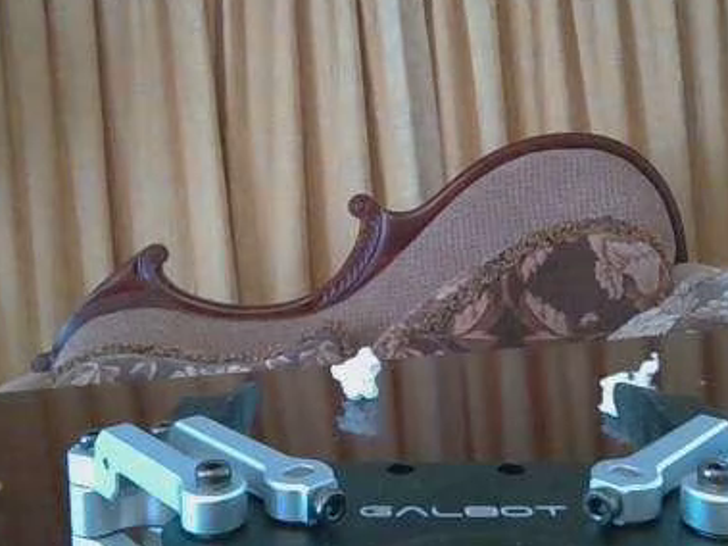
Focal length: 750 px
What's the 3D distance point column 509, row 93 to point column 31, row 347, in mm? 1832
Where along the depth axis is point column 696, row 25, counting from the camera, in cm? 236.3
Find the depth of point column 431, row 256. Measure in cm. 191.0
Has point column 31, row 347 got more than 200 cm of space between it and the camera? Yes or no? Yes.
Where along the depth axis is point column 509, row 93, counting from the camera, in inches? 96.0
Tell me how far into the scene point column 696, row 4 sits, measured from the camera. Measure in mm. 2357
